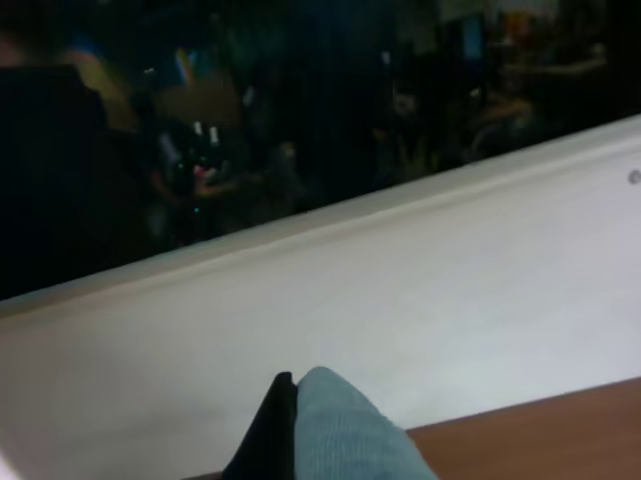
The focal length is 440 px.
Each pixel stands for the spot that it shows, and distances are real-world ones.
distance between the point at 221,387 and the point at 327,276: 9.9 inches.
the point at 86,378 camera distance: 25.5 inches.
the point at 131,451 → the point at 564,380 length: 27.9 inches.
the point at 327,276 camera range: 23.2 inches.
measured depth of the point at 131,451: 28.0 inches.
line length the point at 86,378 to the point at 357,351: 16.3 inches.
